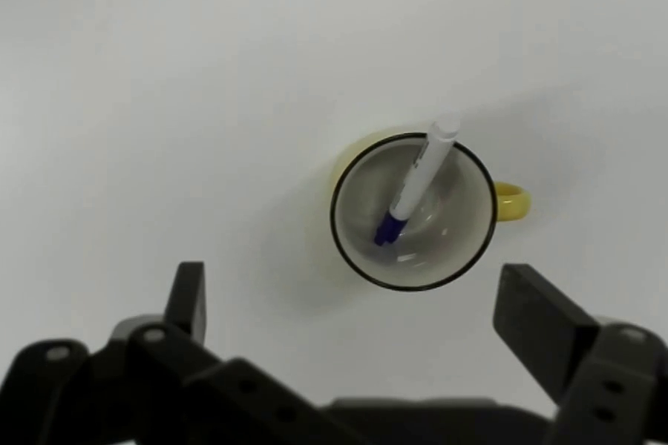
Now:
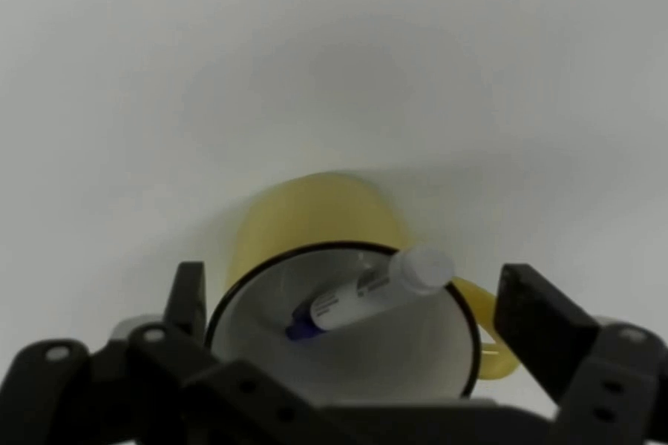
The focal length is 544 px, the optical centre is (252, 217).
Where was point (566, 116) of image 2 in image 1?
[528, 65]
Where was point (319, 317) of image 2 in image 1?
[394, 210]
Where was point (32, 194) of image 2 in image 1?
[198, 178]
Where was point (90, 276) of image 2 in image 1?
[237, 229]
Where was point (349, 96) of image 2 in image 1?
[388, 78]
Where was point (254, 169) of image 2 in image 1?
[335, 136]
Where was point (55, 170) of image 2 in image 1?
[211, 159]
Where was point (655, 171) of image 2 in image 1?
[598, 90]
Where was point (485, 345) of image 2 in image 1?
[502, 198]
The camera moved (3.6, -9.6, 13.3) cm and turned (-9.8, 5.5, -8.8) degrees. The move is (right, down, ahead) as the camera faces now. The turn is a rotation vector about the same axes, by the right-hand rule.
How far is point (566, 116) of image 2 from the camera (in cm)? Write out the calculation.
Match in image 1: (528, 65)
Lens distortion: small
Without the rotation = (528, 65) rotated by (9.8, -5.5, 8.8) degrees = (506, 11)
Parallax in y = 11 - 116 = -105 px
Pixels from centre = 11 - 217 = -206 px
Depth = (focal length × move down - pixels from centre × move ahead) / parallax = (544 × (-9.6) - (-206) × 13.3) / (-105) = (-5222.4 - (-2739.8)) / (-105) = -2482.6 / (-105) = 23.6 cm
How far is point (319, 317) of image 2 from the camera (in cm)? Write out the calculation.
Match in image 1: (394, 210)
Lens distortion: small
Without the rotation = (394, 210) rotated by (9.8, -5.5, 8.8) degrees = (348, 135)
Parallax in y = 135 - 317 = -182 px
Pixels from centre = 135 - 217 = -82 px
Depth = (focal length × move down - pixels from centre × move ahead) / parallax = (544 × (-9.6) - (-82) × 13.3) / (-182) = (-5222.4 - (-1090.6)) / (-182) = -4131.8 / (-182) = 22.7 cm
